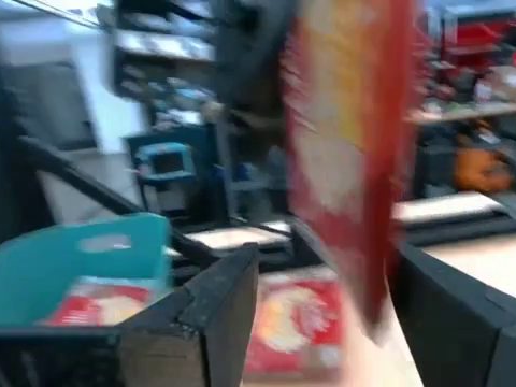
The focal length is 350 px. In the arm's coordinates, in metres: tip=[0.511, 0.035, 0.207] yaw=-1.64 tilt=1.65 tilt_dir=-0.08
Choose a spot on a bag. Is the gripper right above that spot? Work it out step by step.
Bag: at (350, 161)
Spot straight below the gripper: (321, 260)
Error right in the picture ≈ 0.011 m
Error up in the picture ≈ -0.008 m (measured in the arm's xy plane; from this camera angle, the point appears above the landing spot)
Picture right, in the arm's axes = (cos(yaw), sin(yaw)) = (cos(-1.64), sin(-1.64)) = (-0.069, -0.998)
Picture up, in the arm's axes = (-sin(yaw), cos(yaw)) = (0.998, -0.069)
Move = error right · picture right + error up · picture up = 0.011 · (-0.069, -0.998) + (-0.008) · (0.998, -0.069) = (-0.009, -0.010) m
Target = tip + move = (0.511, 0.035) + (-0.009, -0.010) = (0.502, 0.025) m
Distance to move = √((-0.009)² + (-0.010)²) = 0.013 m
Lined up (within 0.02 m)? 0.013 < 0.02, so yes
